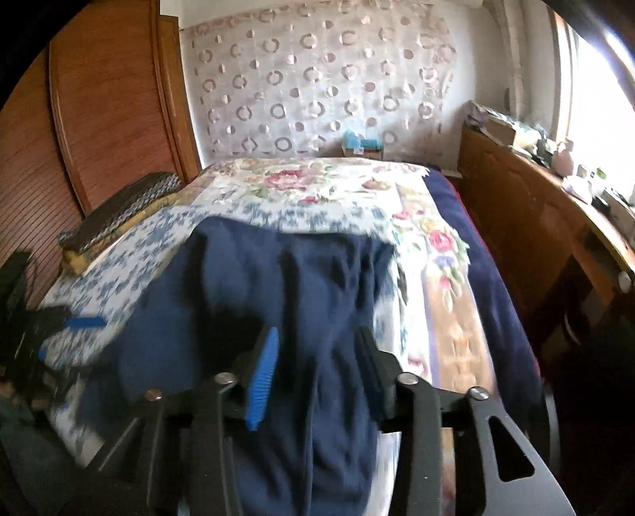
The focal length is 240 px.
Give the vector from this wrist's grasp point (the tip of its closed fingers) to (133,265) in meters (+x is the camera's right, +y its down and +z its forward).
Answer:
(-0.286, -0.045, 0.181)

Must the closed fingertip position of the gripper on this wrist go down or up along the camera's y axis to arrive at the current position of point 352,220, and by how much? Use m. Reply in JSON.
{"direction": "up", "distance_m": 0.110}

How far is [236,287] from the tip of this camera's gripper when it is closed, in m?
0.107

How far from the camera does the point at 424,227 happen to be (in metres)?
0.788

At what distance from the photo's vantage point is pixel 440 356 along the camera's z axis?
437mm

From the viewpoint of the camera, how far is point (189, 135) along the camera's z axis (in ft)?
5.906

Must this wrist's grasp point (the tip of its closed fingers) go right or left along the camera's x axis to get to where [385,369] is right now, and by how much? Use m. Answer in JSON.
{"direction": "right", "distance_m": 0.024}

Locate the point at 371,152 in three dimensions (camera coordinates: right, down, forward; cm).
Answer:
(41.9, -88.6, 165.7)

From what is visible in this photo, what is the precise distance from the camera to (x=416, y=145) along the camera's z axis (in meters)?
1.708

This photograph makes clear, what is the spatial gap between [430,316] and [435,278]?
0.446ft

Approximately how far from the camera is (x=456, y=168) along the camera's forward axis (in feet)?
5.750

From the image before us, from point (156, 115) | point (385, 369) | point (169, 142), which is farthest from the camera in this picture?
point (169, 142)

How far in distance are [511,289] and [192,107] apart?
2.825 metres

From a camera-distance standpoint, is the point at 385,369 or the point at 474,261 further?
the point at 474,261

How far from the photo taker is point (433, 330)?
1.600 feet

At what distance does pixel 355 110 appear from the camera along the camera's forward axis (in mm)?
1645

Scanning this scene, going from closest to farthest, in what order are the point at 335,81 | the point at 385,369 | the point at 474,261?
the point at 385,369
the point at 474,261
the point at 335,81

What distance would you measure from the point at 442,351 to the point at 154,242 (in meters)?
0.585

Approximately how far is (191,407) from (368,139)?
2.080 m

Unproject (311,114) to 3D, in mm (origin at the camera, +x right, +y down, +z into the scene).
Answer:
(-31, -1276, 1709)

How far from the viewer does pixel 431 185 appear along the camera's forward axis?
107.5 cm

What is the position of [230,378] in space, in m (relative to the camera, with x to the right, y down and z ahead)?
(-0.029, 0.036, 0.074)

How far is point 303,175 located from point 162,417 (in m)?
1.265

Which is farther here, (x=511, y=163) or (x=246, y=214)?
(x=511, y=163)

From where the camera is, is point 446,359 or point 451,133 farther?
point 451,133

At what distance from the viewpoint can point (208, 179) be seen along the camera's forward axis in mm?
1201

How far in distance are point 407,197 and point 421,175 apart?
0.317 metres
